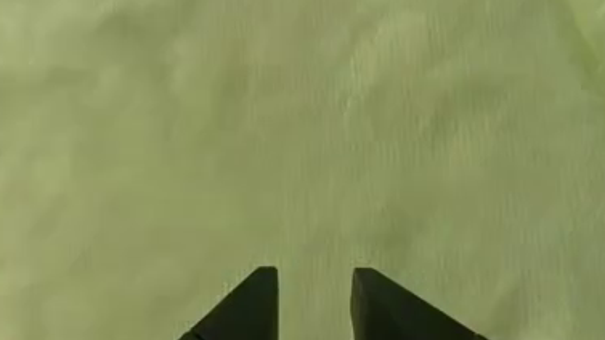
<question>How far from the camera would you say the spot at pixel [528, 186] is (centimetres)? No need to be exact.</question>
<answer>17</answer>
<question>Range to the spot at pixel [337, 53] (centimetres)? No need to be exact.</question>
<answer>18</answer>
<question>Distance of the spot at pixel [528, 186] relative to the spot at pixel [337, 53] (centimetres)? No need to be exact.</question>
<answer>8</answer>
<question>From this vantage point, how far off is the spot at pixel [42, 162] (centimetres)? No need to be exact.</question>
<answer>19</answer>
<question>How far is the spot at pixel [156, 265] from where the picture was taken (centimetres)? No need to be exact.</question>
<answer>18</answer>
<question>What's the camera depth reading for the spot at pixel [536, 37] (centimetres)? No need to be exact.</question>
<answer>17</answer>
